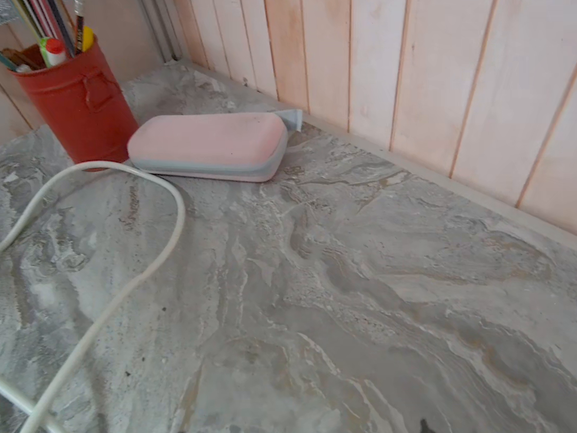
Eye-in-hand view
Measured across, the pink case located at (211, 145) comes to 0.070 m.
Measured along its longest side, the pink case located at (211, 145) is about 0.175 m.
